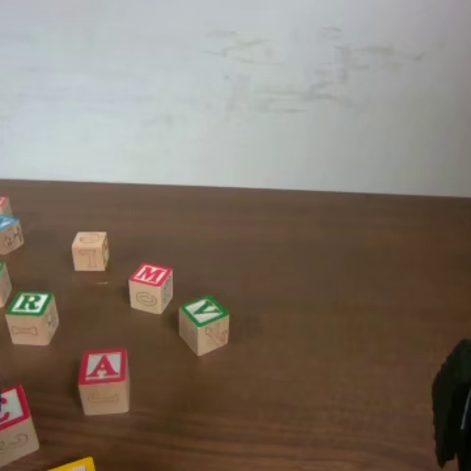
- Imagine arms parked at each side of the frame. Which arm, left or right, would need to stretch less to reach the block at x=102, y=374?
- Left.
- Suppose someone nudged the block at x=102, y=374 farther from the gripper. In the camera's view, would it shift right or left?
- Left.
